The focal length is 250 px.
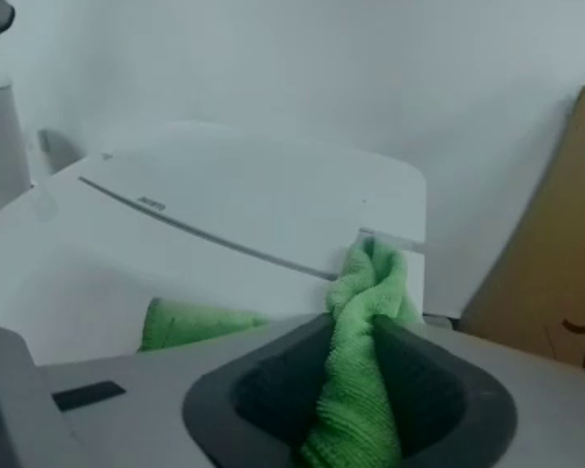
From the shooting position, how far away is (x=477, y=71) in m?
0.236

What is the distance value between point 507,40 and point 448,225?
33.2 cm

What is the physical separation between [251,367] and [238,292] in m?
0.080

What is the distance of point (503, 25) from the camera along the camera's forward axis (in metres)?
0.181

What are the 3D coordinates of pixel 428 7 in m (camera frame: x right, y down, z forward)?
(0.168, -0.302, 0.214)

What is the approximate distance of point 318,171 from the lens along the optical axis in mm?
250

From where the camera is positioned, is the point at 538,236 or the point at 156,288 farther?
the point at 538,236

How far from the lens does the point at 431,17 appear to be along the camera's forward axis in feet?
0.722

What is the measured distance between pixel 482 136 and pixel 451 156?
5.9 centimetres

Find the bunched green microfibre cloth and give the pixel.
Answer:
(353, 434)

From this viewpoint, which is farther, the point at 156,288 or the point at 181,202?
the point at 181,202

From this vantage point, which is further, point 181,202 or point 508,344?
point 508,344

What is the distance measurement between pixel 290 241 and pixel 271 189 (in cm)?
6.9

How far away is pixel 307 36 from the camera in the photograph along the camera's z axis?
11.96 inches

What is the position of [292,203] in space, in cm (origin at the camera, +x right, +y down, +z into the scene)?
(0.0, -2.5, 21.1)

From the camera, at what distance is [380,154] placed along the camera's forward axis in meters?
0.372

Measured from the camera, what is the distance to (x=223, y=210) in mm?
207

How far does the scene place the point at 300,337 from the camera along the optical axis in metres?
0.095
